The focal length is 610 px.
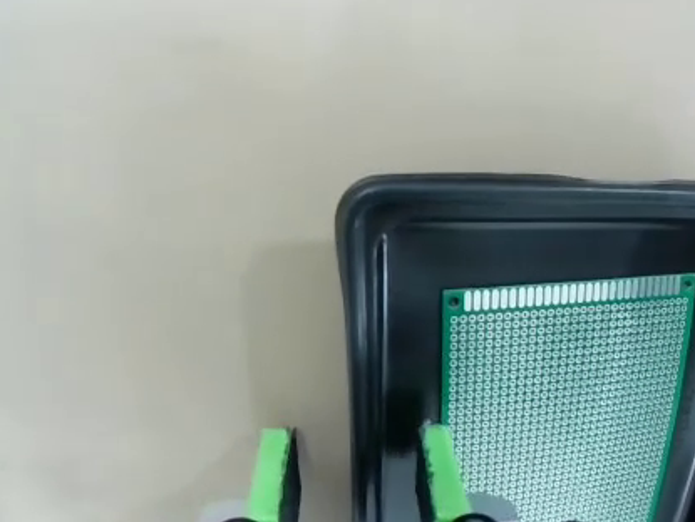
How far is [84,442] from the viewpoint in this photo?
6.28 inches

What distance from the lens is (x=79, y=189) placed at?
0.142m

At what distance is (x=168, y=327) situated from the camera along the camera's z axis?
0.501ft

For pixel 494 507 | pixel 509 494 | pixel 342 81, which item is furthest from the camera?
pixel 509 494

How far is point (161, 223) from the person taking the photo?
0.479 feet

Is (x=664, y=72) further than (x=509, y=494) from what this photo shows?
No

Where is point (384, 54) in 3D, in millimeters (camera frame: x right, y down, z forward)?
(9, -50, 140)

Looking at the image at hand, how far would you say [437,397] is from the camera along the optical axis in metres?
0.162

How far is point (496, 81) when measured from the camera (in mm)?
143

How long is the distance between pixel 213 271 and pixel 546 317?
0.295 feet

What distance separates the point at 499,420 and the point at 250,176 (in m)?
0.097

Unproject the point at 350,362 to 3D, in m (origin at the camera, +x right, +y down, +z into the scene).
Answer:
(0.001, 0.020, 0.120)

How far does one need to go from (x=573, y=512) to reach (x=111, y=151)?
176 mm

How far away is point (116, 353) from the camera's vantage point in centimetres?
15.4

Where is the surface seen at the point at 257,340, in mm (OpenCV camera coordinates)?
(-24, 21, 155)

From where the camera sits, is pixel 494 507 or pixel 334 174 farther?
pixel 334 174

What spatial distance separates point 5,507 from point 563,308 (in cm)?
18.5

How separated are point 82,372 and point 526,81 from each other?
0.141 meters

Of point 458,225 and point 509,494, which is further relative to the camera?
point 509,494

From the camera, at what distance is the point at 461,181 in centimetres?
11.9

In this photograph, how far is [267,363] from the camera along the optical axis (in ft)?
0.516

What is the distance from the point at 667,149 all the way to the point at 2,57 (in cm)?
18.0

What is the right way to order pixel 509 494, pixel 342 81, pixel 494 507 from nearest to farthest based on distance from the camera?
pixel 494 507 < pixel 342 81 < pixel 509 494
